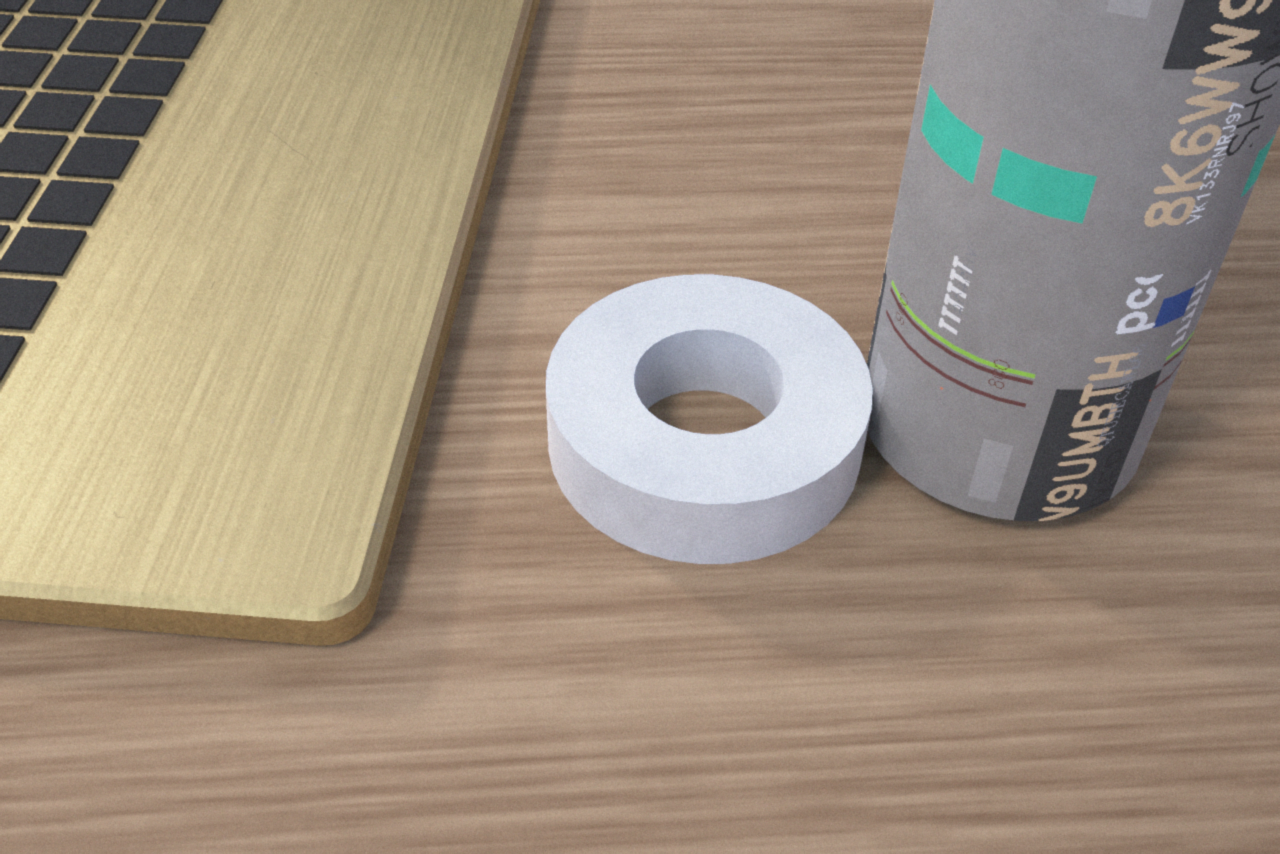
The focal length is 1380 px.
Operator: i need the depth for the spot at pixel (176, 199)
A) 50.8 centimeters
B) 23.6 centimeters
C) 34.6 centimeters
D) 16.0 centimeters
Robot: C
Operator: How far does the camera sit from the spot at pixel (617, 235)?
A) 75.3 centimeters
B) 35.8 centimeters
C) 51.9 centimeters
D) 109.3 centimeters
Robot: B
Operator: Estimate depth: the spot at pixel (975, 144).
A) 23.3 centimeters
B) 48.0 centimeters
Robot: A
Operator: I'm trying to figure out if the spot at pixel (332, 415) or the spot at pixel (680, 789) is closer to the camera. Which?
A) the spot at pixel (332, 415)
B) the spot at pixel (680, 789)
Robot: B
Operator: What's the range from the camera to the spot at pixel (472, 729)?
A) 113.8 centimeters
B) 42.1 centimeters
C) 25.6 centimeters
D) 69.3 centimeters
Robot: C
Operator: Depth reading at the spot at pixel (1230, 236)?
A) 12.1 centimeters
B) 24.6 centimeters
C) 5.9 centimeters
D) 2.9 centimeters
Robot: B
